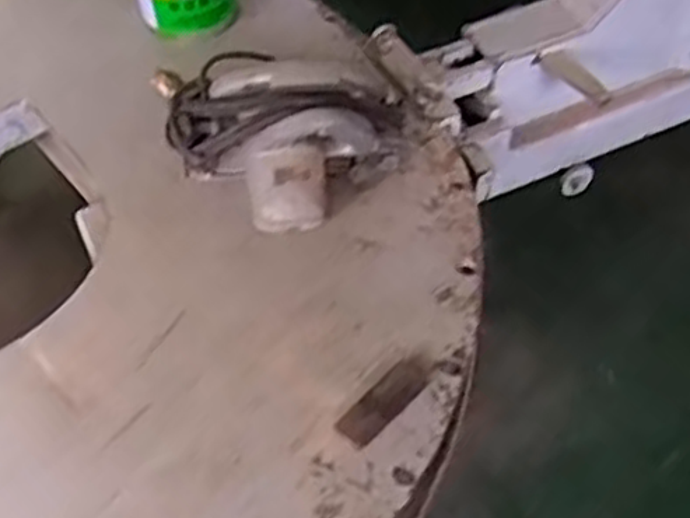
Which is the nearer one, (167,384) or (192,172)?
(167,384)

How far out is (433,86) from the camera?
1.345 metres

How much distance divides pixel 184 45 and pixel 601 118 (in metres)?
0.693

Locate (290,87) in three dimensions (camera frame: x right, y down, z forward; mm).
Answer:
(-69, -217, 1137)

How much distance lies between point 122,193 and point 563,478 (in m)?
0.805

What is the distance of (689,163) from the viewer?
1831 millimetres

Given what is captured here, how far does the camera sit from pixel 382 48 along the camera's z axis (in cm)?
140.1

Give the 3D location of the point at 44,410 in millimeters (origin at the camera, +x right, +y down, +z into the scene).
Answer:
(-342, 172, 1045)

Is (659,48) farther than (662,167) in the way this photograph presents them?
No

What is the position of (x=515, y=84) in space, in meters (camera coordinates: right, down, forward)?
(0.263, -0.269, 1.377)

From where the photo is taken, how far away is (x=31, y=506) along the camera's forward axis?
3.191 feet

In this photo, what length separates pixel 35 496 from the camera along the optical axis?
981mm

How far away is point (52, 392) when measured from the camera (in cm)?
106.0

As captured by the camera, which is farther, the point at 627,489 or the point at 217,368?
the point at 627,489

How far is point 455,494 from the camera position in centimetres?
145.4

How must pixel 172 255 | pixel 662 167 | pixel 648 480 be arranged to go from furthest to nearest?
pixel 662 167
pixel 648 480
pixel 172 255

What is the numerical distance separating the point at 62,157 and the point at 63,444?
1.890 feet

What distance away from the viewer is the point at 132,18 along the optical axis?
4.883 ft

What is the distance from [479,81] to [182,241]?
517 millimetres

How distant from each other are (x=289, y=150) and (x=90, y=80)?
38.1 centimetres

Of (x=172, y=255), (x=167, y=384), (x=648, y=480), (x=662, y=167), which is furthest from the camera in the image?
(x=662, y=167)

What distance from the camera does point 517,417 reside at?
1.469 meters

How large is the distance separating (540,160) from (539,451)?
47.1cm
